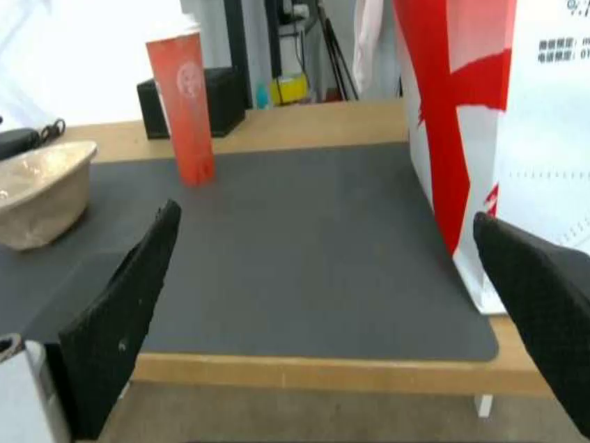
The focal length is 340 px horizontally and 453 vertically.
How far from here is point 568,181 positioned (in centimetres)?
24.0

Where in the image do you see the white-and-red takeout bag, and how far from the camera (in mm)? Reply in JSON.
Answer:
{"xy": [523, 115], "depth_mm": 234}

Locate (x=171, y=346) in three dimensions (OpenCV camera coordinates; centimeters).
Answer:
(-10.7, 8.2, 29.5)

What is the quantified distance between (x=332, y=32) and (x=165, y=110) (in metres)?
2.276

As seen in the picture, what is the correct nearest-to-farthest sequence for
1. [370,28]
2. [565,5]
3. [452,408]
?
1. [565,5]
2. [370,28]
3. [452,408]

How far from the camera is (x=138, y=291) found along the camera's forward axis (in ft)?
0.301

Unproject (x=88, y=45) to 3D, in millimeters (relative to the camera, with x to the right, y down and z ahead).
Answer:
(-552, -352, 912)

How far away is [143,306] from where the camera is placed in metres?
0.094

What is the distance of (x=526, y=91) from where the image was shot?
0.229m

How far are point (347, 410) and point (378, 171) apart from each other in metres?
0.888

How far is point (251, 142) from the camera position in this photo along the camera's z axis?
2.265 ft

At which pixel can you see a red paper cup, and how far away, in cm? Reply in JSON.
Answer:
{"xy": [184, 105], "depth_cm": 50.8}

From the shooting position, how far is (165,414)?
1.258 m

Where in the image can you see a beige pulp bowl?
(26,188)

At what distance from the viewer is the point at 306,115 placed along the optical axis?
789 millimetres

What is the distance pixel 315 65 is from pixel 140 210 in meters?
2.397

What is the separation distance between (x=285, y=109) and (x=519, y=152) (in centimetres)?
66.2

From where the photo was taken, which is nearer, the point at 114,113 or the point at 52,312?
the point at 52,312

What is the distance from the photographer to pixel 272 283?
347 mm
